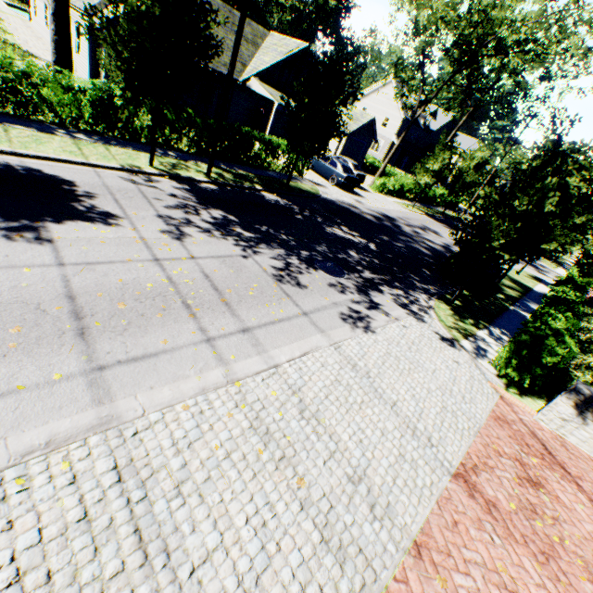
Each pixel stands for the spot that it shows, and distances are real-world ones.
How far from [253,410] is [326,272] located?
6019mm

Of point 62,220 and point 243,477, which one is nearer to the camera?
point 243,477

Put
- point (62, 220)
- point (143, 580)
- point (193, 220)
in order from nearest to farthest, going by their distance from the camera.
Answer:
point (143, 580)
point (62, 220)
point (193, 220)

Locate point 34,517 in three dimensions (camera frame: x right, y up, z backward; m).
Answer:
(-2.57, -2.17, -2.91)

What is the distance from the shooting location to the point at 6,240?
5668 mm

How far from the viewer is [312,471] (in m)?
4.33

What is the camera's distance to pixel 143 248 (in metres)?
7.11

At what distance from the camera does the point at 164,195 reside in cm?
995

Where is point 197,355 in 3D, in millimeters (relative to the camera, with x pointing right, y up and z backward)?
(-1737, -1036, -5219)

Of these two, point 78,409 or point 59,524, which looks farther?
point 78,409

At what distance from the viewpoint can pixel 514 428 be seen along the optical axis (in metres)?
6.94

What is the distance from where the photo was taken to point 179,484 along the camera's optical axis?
359 centimetres

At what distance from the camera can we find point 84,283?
18.2ft

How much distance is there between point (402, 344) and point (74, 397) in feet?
23.5

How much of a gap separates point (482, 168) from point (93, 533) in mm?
37403

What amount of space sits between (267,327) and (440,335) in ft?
19.5

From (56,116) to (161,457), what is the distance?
12.9 m

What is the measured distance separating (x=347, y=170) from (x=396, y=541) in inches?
865

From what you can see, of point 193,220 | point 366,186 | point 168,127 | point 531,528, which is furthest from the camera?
point 366,186

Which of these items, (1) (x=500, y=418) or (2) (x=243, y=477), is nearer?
(2) (x=243, y=477)

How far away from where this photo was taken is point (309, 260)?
400 inches

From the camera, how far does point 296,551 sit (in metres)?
3.51

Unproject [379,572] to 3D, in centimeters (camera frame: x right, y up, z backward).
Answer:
(103, -343, -369)
